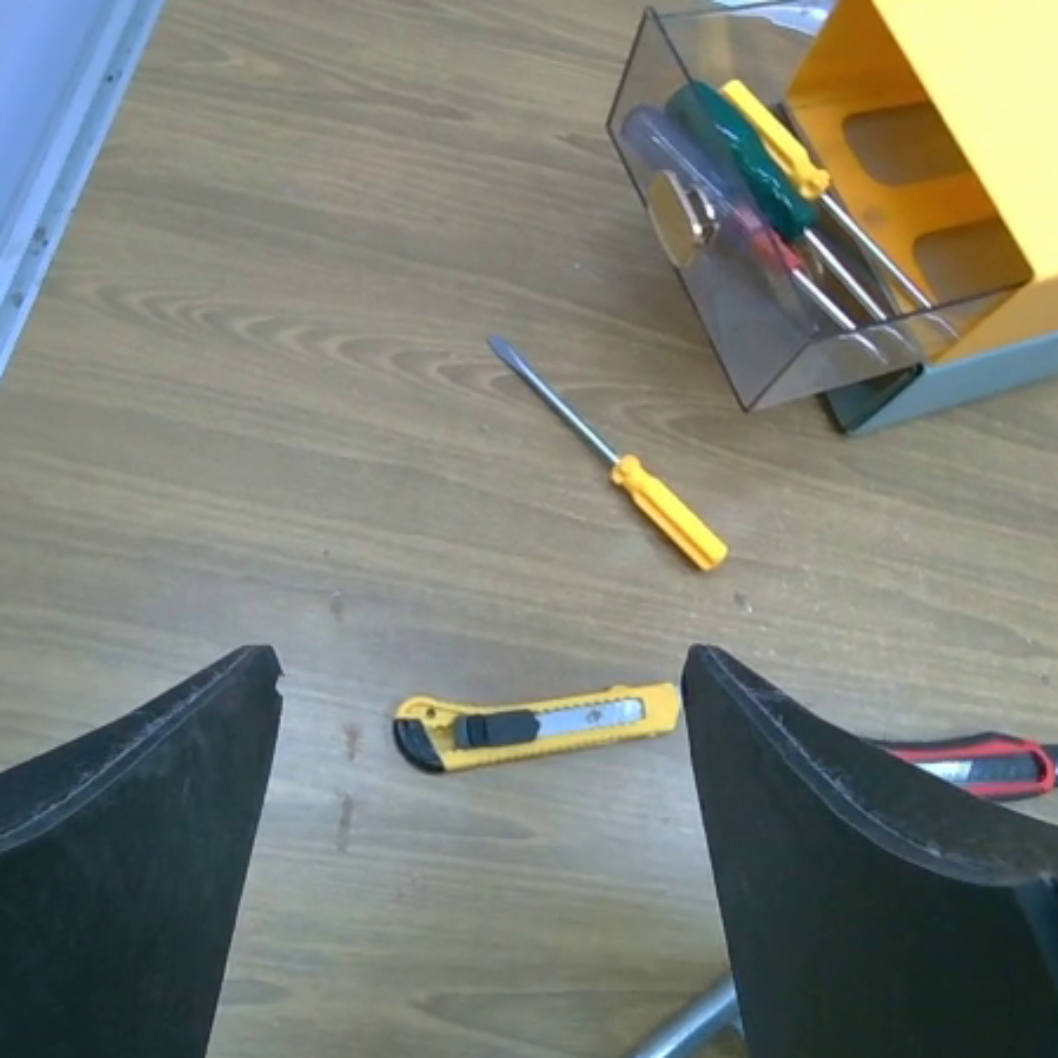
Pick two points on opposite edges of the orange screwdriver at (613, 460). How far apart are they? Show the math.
Actual span ~ 16.2 cm
Edge pixels: (487, 339), (720, 563)
Span in pixels = sqrt((720 - 487)**2 + (563 - 339)**2) = 323 px
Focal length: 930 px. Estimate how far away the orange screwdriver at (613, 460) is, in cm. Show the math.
Distance from the camera = focal length * actual span / span in pixels = 930 * 16.2 / 323 = 46.6 cm
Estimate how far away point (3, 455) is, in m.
0.405
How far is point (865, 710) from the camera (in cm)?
44.4
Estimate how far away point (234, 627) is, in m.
0.400
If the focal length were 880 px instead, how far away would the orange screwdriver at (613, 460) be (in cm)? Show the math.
Distance from the camera = focal length * actual span / span in pixels = 880 * 16.2 / 323 = 44.1 cm
